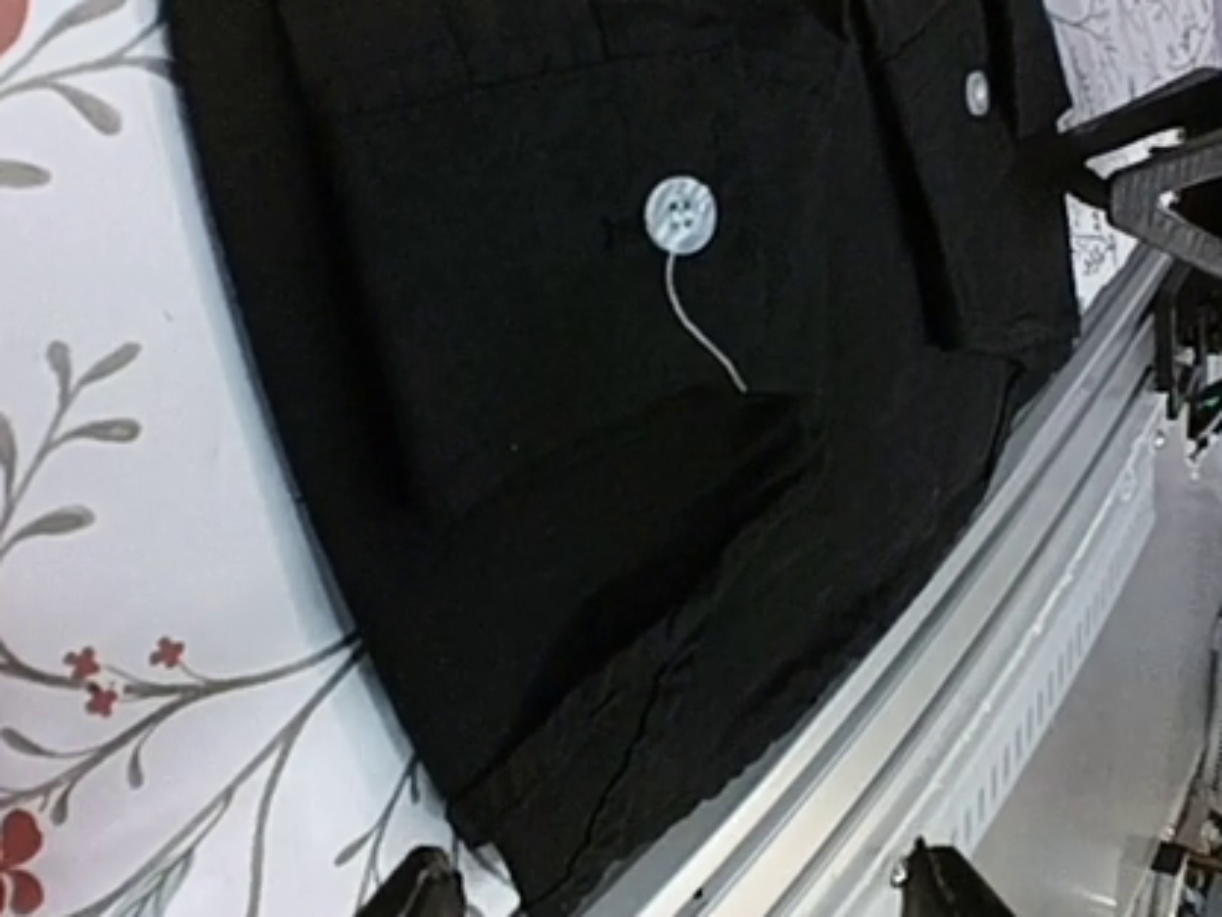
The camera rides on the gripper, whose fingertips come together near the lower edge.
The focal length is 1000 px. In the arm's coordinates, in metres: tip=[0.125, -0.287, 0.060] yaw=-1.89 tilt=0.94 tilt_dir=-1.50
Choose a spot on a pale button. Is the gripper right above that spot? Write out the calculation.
Pale button: at (680, 210)
Going straight down, the gripper lands at: (362, 726)
Gap right in the image ~ 0.050 m
Gap up in the image ~ 0.070 m
Image right, in the arm's axes = (cos(yaw), sin(yaw)) = (cos(-1.89), sin(-1.89)) = (-0.314, -0.949)
Image up, in the arm's axes = (-sin(yaw), cos(yaw)) = (0.949, -0.314)
Move = gap right * image right + gap up * image up = 0.050 * (-0.314, -0.949) + 0.070 * (0.949, -0.314) = (0.051, -0.069) m
Target = tip + move = (0.125, -0.287) + (0.051, -0.069) = (0.176, -0.356) m
Distance to move = sqrt(0.051**2 + (-0.069)**2) = 0.086 m
Lined up (within 0.02 m)? 0.086 >= 0.02, so no
